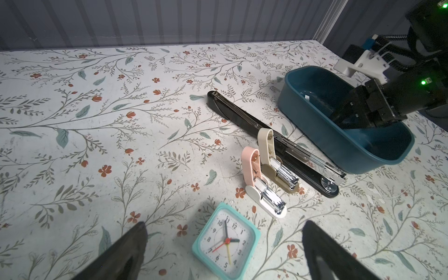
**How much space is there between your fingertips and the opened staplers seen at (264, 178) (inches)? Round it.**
6

